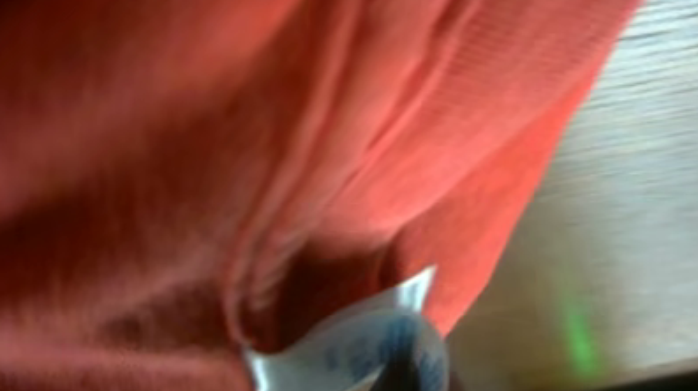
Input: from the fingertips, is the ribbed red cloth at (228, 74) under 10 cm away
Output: Yes
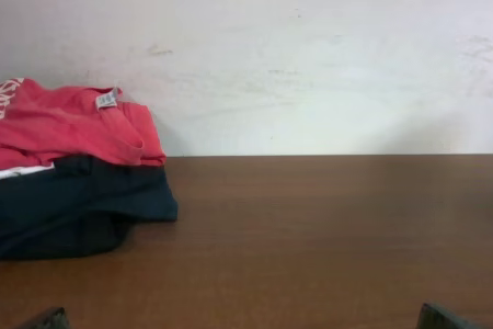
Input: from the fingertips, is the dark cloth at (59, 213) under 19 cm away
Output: No
